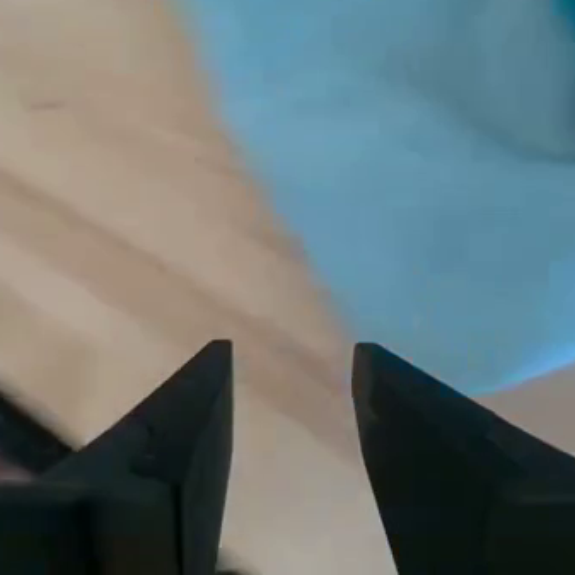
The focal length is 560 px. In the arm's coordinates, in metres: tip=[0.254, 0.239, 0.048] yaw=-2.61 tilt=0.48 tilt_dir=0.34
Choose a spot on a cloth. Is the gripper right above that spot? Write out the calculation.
Cloth: pixel (531, 209)
Going straight down, the gripper lands at: (376, 283)
Error right in the picture ≈ 0.038 m
Error up in the picture ≈ 0.025 m
Picture right, in the arm's axes = (cos(yaw), sin(yaw)) = (cos(-2.61), sin(-2.61)) = (-0.862, -0.507)
Picture up, in the arm's axes = (-sin(yaw), cos(yaw)) = (0.507, -0.862)
Move = error right × picture right + error up × picture up = 0.038 × (-0.862, -0.507) + 0.025 × (0.507, -0.862) = (-0.020, -0.041) m
New position = tip + move = (0.254, 0.239) + (-0.020, -0.041) = (0.234, 0.198) m
Length of the move = √((-0.020)² + (-0.041)²) = 0.046 m
Lined up (within 0.02 m)? 0.046 ≥ 0.02, so no
